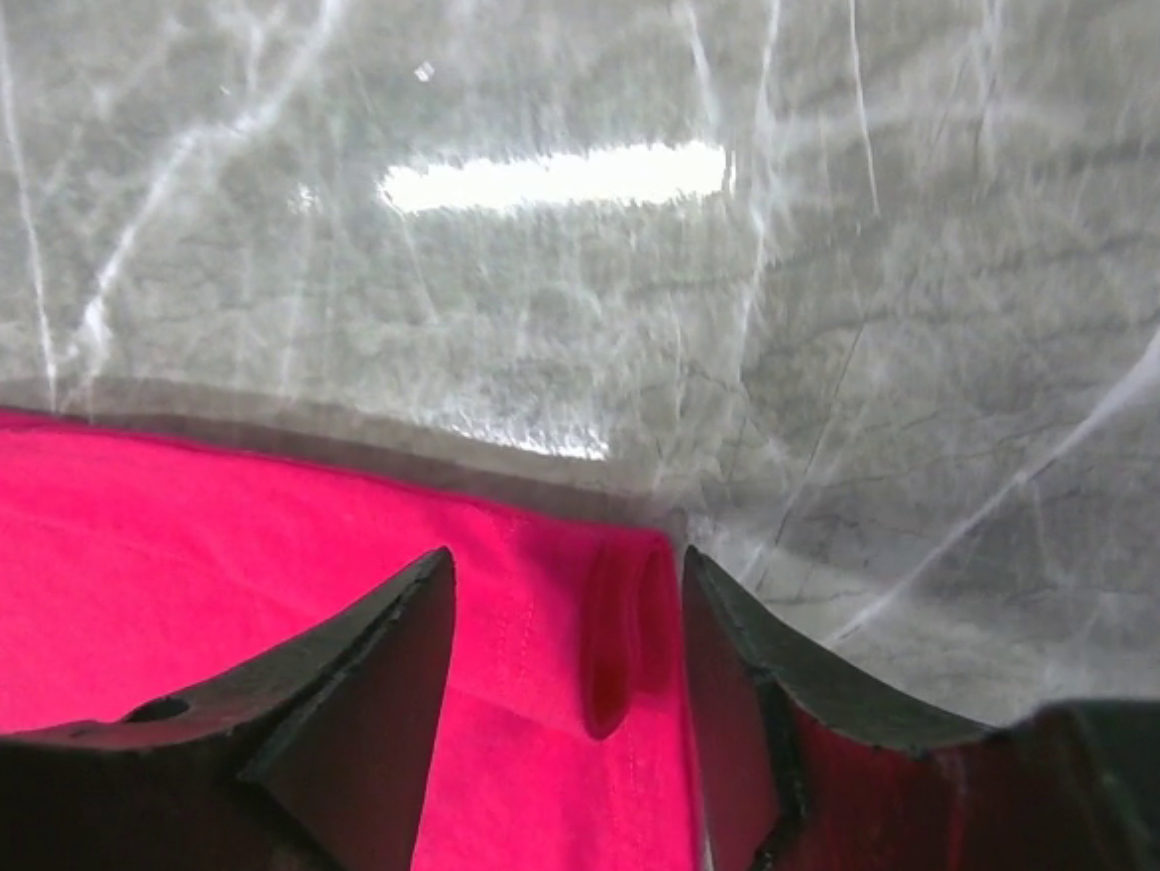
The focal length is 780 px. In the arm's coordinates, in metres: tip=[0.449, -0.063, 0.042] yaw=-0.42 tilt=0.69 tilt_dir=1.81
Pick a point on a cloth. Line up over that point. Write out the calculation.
Cloth: pixel (121, 566)
Going straight down, the gripper lands at: (614, 527)
Gap right in the picture ≈ -0.192 m
Gap up in the picture ≈ -0.055 m
Picture right, in the arm's axes = (cos(yaw), sin(yaw)) = (cos(-0.42), sin(-0.42)) = (0.913, -0.408)
Picture up, in the arm's axes = (-sin(yaw), cos(yaw)) = (0.408, 0.913)
Move = gap right × picture right + gap up × picture up = -0.192 × (0.913, -0.408) + (-0.055) × (0.408, 0.913) = (-0.198, 0.028) m
New position = tip + move = (0.449, -0.063) + (-0.198, 0.028) = (0.251, -0.035) m
Distance to move = √((-0.198)² + 0.028²) = 0.200 m
Lined up to begin with (within 0.02 m)? 0.200 ≥ 0.02, so no
